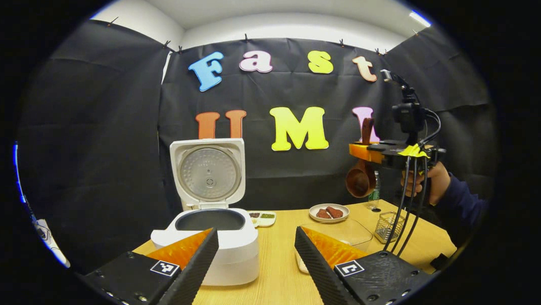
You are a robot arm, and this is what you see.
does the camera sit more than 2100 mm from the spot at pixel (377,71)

Nope

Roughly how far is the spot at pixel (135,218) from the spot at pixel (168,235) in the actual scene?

Around 749 mm

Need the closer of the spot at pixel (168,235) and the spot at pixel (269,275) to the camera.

The spot at pixel (168,235)

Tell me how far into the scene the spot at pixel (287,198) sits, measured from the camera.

Around 928 mm

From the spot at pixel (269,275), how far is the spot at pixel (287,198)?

Around 638 mm

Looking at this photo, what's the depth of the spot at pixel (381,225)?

Around 481 mm

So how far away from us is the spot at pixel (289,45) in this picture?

Around 1010 mm

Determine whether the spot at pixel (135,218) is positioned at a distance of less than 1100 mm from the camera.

Yep

